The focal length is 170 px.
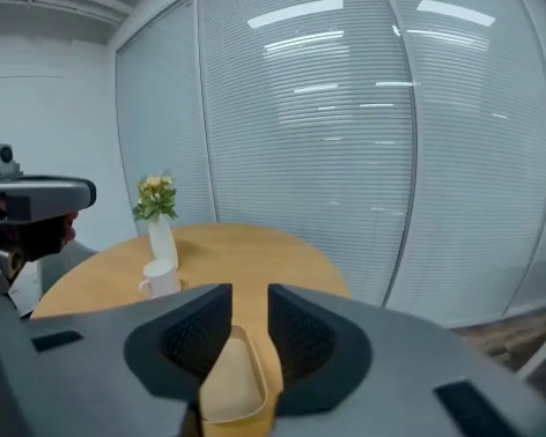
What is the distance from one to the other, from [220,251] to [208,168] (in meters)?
0.535

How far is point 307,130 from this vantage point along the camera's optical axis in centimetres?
74.9

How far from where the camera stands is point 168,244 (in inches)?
19.40

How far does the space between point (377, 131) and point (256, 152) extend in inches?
22.78

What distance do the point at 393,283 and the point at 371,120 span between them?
0.850m

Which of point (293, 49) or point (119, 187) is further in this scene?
point (119, 187)

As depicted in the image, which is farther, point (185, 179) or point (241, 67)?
point (185, 179)

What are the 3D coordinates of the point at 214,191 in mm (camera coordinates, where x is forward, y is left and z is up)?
(1007, 352, 163)

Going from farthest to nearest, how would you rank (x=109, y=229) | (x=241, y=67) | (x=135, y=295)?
(x=109, y=229) → (x=241, y=67) → (x=135, y=295)

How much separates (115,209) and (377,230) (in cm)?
206.5

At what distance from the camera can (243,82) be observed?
72.7 centimetres

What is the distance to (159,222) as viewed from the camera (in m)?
0.451

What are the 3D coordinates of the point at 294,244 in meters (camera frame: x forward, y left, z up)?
(0.741, -0.090, -0.109)

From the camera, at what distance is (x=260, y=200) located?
0.948 metres

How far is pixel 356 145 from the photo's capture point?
2.348 feet

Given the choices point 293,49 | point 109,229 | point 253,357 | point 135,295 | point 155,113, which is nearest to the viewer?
point 253,357

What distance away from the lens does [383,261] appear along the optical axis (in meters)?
0.878

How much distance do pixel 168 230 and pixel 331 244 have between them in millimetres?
778

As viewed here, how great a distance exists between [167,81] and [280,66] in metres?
0.780

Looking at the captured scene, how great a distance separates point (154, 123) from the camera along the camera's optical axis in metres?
0.957

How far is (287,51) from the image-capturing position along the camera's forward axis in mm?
618

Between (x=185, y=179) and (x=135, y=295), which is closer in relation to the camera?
(x=135, y=295)

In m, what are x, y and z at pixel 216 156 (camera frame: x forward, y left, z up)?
(0.922, 0.316, 0.355)
